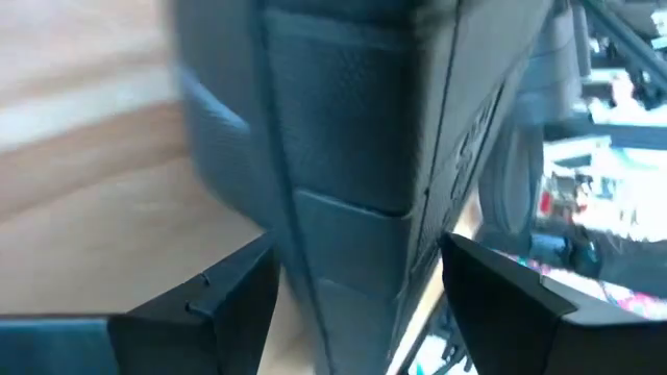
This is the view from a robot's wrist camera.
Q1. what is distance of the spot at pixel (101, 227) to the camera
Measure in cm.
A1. around 7.7 cm

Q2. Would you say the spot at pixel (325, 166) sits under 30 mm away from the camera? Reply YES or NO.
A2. NO

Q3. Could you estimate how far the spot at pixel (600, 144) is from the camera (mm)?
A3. around 544 mm

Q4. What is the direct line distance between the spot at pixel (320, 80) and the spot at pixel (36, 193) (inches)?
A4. around 2.4 in

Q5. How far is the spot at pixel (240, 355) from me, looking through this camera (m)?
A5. around 0.072 m

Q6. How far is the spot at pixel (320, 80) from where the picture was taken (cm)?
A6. around 5.4 cm

